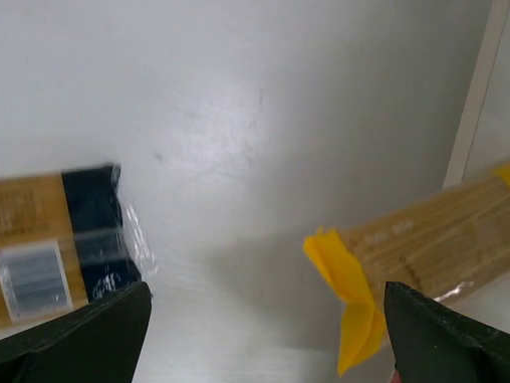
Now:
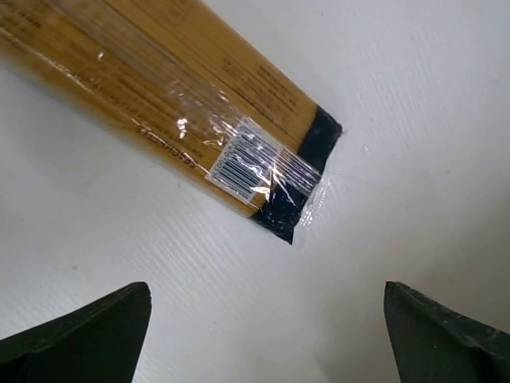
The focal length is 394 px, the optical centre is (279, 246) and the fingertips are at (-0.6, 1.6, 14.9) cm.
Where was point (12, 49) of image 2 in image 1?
out of view
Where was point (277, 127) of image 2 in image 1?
[33, 230]
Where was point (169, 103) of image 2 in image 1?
out of view
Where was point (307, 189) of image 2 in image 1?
[114, 249]
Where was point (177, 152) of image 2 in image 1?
out of view
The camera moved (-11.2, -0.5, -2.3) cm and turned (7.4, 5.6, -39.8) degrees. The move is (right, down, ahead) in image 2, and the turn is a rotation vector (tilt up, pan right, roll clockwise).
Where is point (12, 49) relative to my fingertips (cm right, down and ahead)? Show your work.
Match in image 1: out of view, so can't triangulate
Depth ≈ 15.6 cm
Right of the camera ≈ -10.7 cm
Down from the camera ≈ -7.9 cm
From the fingertips = (right, down, depth) − fingertips = (-10.7, -7.9, 15.6) − (-0.6, 1.6, 14.9) = (-10.1, -9.5, 0.7) cm
Between the fingers? no
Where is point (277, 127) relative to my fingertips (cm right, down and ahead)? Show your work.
Match in image 1: (33, 230)
Lens distortion: small
Corrected for the turn = (33, 230) rotated by (-7.4, -5.6, 39.8) degrees = (40, 104)
Disparity in x = 40 − 277 = -237 px
Pixels from centre = 40 − 279 = -239 px
Depth = (focal length × move right − pixels from centre × move ahead) / disparity = (394 × (-11.2) − (-239) × (-2.3)) / (-237) = (-4412.8 − 549.7) / (-237) = -4962.5 / (-237) = 20.9 cm
Right of the camera = (x − centre x) × depth / focal length = (277 − 279) × 20.9 / 394 = -0.1 cm
Down from the camera = (y − centre y) × depth / focal length = (127 − 246) × 20.9 / 394 = -6.3 cm
From the fingertips = (right, down, depth) − fingertips = (-0.1, -6.3, 20.9) − (-0.6, 1.6, 14.9) = (0.5, -7.9, 6.0) cm
Between the fingers? no
